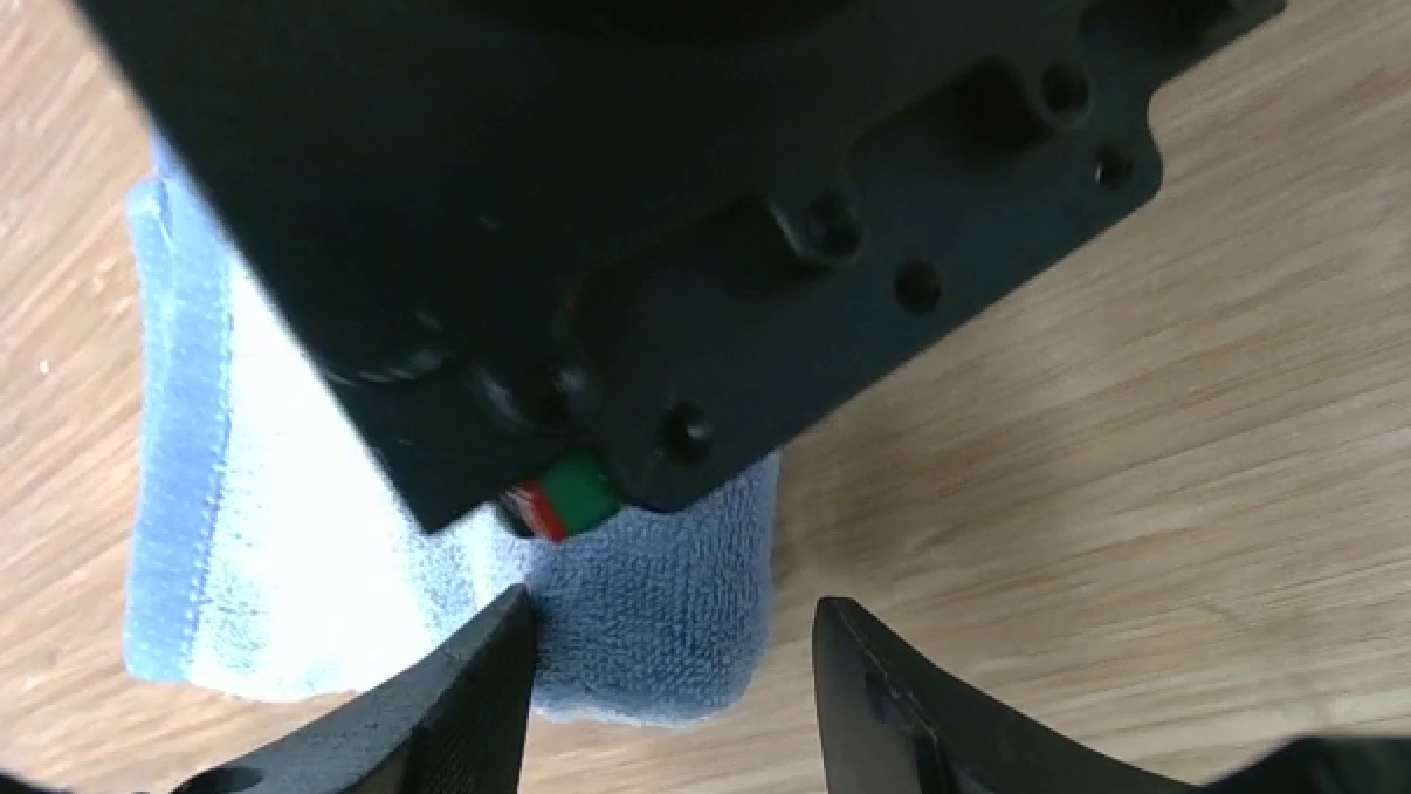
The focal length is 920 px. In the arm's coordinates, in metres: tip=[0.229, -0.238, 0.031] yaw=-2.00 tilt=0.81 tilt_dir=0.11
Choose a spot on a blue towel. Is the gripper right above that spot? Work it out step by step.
Blue towel: pixel (288, 582)
Where the gripper would land: (683, 618)
Error right in the image ≈ -0.094 m
Error up in the image ≈ -0.007 m (measured in the arm's xy plane; from this camera angle, the point appears above the landing spot)
Image right, in the arm's axes = (cos(yaw), sin(yaw)) = (cos(-2.00), sin(-2.00)) = (-0.416, -0.909)
Image up, in the arm's axes = (-sin(yaw), cos(yaw)) = (0.909, -0.416)
Move = error right × image right + error up × image up = -0.094 × (-0.416, -0.909) + (-0.007) × (0.909, -0.416) = (0.033, 0.088) m
Goal = tip + move = (0.229, -0.238) + (0.033, 0.088) = (0.262, -0.150) m
Length of the move = √(0.033² + 0.088²) = 0.094 m
Lined up (within 0.02 m)? 0.094 ≥ 0.02, so no
